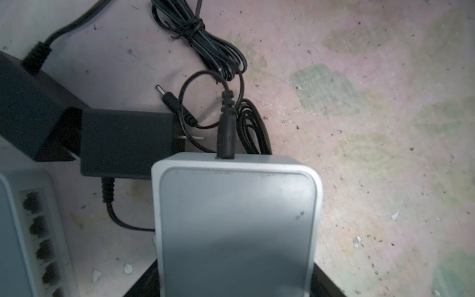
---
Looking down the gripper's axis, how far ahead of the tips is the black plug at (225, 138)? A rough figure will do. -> Approximately 5 millimeters.
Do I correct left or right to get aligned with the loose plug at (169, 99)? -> That's left.
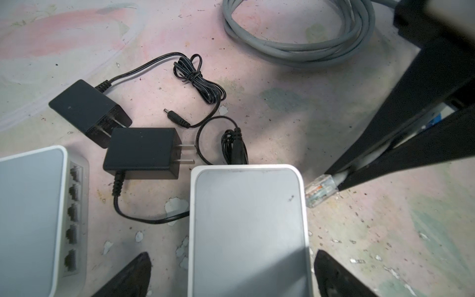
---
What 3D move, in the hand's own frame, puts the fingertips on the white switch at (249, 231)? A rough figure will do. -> Should be 11 millimeters to the right, 11 millimeters up and 8 millimeters forward.
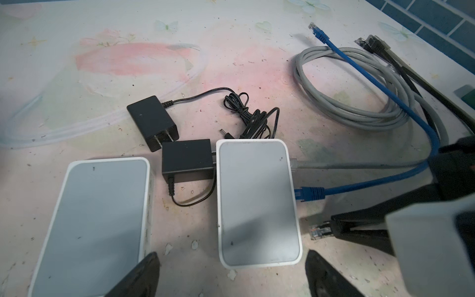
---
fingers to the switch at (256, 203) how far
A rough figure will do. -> Looks like 61 millimeters.
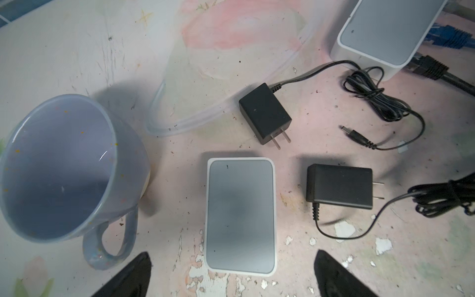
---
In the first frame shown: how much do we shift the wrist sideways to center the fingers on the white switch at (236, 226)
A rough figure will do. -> For the white switch at (236, 226): 3 millimeters to the right.
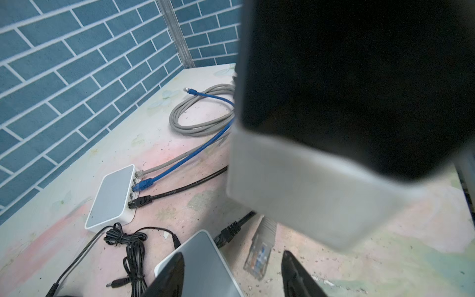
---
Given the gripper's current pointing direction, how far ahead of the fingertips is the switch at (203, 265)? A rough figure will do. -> 51 millimeters or so.
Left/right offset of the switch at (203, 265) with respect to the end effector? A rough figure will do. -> 28 millimeters to the left, roughly.
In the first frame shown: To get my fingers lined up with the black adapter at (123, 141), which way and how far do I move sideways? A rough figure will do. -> I'd say 57 millimeters to the left.
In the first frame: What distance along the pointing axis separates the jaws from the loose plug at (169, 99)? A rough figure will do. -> Around 54 millimeters forward.
